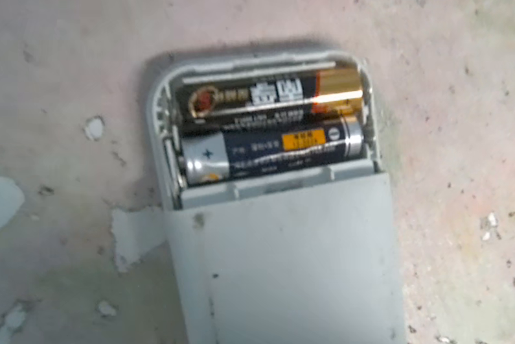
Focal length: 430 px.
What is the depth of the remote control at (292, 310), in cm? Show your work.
True size: about 5.3 cm
Edge pixels: (186, 328), (403, 292)
Apparent size = sqrt((403 - 186)^2 + (328 - 292)^2) = 220 px
Depth = focal length * true size / apparent size = 430 * 5.3 / 220 = 10.4 cm
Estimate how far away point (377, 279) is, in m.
0.11
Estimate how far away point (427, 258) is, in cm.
13.0
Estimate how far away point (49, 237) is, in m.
0.10
